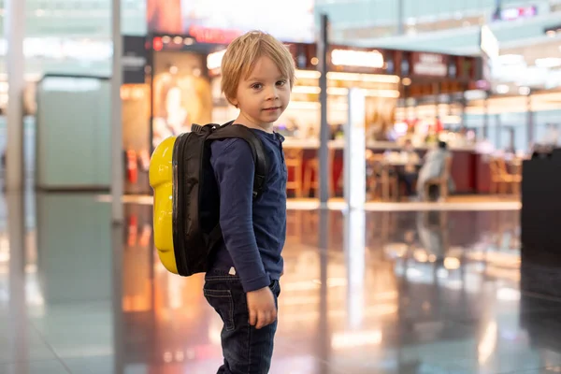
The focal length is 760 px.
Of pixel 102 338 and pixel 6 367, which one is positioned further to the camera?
pixel 102 338

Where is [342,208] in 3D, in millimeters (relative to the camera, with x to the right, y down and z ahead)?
(1018, 344, 12477)

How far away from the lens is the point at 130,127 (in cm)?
1711

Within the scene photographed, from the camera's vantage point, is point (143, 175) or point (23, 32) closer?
point (143, 175)

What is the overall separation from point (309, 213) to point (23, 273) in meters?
6.32

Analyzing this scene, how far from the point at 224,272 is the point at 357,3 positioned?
34163 millimetres

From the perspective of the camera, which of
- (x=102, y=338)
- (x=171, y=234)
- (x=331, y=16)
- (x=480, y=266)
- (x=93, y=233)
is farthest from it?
(x=331, y=16)

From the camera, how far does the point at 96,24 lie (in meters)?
19.6

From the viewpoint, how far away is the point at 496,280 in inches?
188

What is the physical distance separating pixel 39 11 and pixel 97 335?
1805cm

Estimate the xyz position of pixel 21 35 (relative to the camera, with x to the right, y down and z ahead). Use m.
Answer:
(-6.52, -3.81, 19.22)

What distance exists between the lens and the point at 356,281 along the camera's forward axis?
4.69 metres

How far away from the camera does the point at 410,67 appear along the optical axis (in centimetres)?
1722

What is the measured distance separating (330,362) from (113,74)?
6.02 m

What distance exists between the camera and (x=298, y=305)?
3.91 metres

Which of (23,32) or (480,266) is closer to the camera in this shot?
(480,266)

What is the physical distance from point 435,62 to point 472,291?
14.0m

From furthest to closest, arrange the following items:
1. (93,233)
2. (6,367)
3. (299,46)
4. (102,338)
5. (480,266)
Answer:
1. (299,46)
2. (93,233)
3. (480,266)
4. (102,338)
5. (6,367)

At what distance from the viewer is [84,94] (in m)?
18.6

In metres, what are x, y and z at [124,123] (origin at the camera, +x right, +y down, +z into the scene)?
(-3.49, -1.41, 17.08)

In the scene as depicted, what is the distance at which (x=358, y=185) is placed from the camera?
12570 millimetres

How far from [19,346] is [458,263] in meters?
3.51

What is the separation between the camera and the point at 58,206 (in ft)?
40.9
